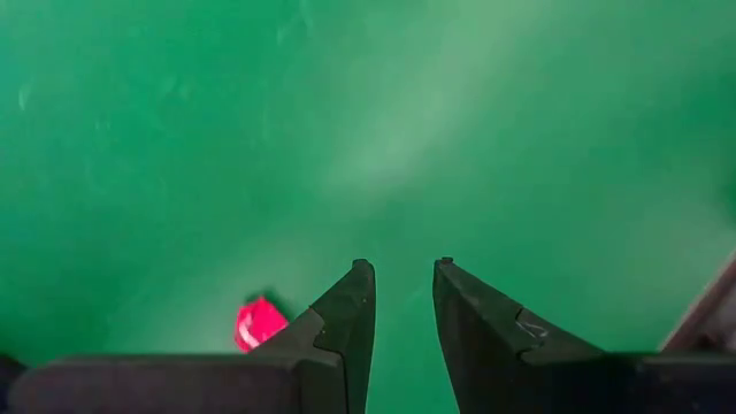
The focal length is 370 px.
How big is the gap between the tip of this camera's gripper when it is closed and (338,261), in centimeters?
13.9

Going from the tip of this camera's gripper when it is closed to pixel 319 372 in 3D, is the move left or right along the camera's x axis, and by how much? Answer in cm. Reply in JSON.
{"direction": "left", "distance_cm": 1.6}

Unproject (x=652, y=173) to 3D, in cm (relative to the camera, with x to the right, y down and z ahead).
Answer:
(21.0, -2.8, 27.5)

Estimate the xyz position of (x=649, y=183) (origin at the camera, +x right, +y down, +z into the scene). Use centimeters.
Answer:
(20.8, -2.0, 27.6)

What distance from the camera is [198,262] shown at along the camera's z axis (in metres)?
0.229

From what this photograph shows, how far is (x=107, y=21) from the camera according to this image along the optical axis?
204mm

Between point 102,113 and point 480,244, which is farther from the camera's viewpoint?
point 480,244

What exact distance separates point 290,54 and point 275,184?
7.8 centimetres

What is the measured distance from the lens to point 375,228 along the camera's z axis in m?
0.245

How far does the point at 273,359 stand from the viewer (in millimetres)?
35

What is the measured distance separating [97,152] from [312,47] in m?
0.138

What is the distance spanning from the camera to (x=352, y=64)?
229mm

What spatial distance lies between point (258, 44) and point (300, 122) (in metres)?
0.051

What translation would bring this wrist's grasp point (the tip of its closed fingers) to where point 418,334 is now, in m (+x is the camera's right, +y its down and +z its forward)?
(0.023, 0.067, 0.151)

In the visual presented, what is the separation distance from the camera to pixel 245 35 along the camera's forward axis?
217mm

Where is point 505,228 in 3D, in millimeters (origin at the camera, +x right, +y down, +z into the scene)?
(94, 12, 261)

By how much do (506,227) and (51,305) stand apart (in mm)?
291

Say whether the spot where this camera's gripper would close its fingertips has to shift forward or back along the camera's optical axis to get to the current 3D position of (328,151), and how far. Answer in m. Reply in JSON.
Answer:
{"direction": "forward", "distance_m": 0.124}

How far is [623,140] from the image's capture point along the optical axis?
26.7 centimetres

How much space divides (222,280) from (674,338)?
351 mm

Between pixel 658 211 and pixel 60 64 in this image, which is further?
pixel 658 211

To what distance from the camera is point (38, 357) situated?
0.726 ft

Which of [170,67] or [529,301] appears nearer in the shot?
[170,67]

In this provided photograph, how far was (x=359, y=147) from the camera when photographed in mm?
236

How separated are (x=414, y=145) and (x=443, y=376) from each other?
166 millimetres
